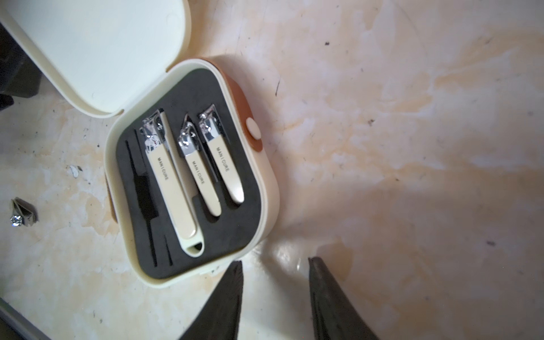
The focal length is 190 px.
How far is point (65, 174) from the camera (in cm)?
18.8
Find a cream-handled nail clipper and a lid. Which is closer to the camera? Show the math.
Cream-handled nail clipper: at (187, 229), depth ≈ 11.2 cm
Lid: at (102, 47), depth ≈ 14.5 cm
Depths: 11.2 < 14.5
Closer to the camera: cream-handled nail clipper
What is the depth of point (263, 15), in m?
0.12
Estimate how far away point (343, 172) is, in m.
0.10
